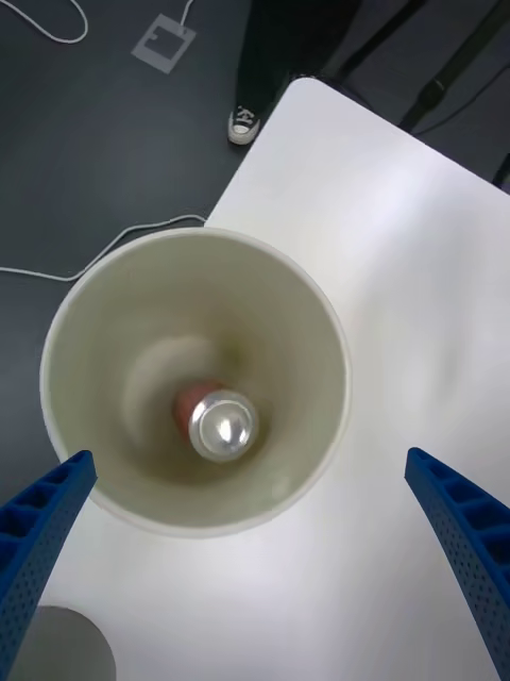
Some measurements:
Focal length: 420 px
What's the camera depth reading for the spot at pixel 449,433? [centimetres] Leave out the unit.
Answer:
57.0
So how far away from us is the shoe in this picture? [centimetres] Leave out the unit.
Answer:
144.4
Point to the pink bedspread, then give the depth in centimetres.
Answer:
Pink bedspread not found.
